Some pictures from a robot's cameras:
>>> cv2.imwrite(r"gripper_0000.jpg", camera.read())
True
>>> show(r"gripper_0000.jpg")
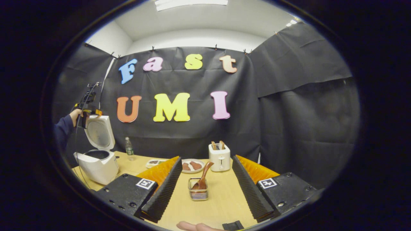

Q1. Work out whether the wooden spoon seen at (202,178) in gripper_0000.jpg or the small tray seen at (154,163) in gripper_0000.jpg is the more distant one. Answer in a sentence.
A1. The farther one is the small tray.

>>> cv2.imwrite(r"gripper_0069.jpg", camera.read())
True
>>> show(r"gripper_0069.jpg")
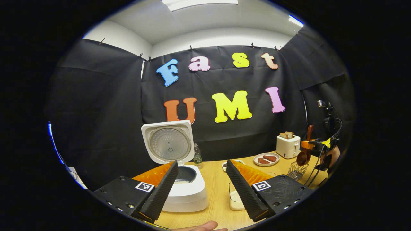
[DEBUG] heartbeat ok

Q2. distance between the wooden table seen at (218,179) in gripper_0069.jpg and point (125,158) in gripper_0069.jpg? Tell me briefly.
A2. Around 30.6 inches.

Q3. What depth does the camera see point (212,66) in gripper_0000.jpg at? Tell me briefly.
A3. Approximately 38.8 inches.

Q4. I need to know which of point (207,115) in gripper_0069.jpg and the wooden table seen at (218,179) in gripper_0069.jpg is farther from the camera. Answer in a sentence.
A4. It would be point (207,115) in gripper_0069.jpg.

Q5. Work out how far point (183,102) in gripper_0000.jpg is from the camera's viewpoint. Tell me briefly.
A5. Roughly 36.9 inches from the viewpoint.

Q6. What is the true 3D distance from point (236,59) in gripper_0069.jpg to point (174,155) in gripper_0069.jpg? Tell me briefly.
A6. ~46.2 inches

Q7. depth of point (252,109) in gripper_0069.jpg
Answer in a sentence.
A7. It's about 35.0 inches away.

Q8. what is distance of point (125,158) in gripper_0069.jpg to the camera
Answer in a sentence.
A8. Point (125,158) in gripper_0069.jpg sits about 23.9 inches away.

